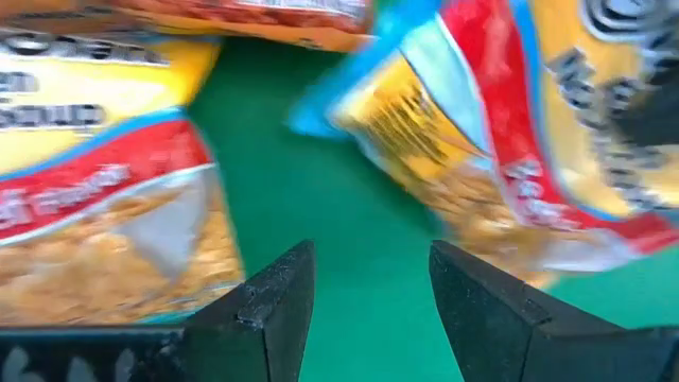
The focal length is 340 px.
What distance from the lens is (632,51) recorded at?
0.09 meters

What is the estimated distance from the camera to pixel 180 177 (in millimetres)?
106

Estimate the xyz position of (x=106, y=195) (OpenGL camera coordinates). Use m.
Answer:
(-0.068, 0.000, -0.098)

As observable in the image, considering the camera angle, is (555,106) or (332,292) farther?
(332,292)

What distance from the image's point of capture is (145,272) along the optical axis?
105 mm

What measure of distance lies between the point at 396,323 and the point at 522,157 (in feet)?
0.29

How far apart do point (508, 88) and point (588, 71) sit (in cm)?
2.0

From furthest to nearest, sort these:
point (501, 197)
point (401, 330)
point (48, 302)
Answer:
point (401, 330) → point (501, 197) → point (48, 302)

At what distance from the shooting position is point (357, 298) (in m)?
0.15

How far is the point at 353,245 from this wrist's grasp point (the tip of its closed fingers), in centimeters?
4.1

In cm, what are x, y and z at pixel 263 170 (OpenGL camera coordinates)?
(-3.2, 1.0, -14.1)

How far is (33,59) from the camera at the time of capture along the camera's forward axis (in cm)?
9.6

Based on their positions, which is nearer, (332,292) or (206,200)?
(206,200)

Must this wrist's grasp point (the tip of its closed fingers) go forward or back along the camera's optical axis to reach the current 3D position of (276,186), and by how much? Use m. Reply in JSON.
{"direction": "forward", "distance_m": 0.033}

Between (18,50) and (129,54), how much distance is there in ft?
0.09

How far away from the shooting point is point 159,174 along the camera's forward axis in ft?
0.34

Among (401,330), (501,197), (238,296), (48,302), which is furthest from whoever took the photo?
(401,330)

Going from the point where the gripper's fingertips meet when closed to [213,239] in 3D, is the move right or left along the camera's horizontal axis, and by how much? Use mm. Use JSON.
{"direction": "left", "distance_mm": 53}

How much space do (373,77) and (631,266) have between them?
0.579 feet

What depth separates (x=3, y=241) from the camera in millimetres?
91

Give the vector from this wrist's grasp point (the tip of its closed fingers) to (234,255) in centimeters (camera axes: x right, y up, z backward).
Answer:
(-4.7, -0.2, -1.0)

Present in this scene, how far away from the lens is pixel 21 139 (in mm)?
92

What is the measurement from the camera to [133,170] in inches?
3.96

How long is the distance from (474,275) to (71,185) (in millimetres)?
109

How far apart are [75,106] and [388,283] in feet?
0.43

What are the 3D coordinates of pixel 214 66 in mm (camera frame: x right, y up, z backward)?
(-51, 51, -135)

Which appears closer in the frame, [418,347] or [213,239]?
[213,239]
